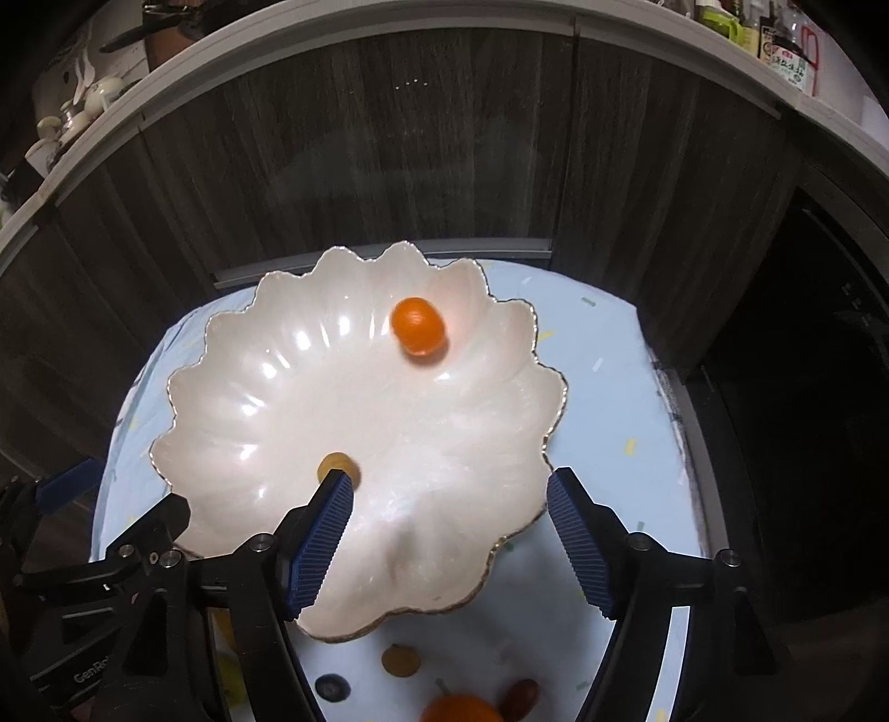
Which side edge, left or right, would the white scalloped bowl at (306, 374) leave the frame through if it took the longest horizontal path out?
right

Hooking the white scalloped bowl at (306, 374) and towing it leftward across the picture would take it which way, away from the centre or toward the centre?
away from the centre

